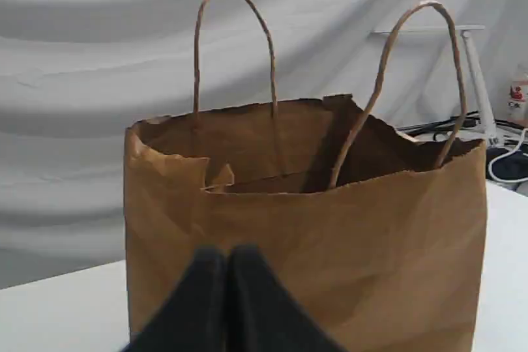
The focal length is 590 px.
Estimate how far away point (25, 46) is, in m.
1.23
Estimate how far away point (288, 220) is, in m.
0.30
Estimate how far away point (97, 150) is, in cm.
136.5
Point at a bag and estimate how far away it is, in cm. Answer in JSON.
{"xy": [293, 176], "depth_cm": 49.4}
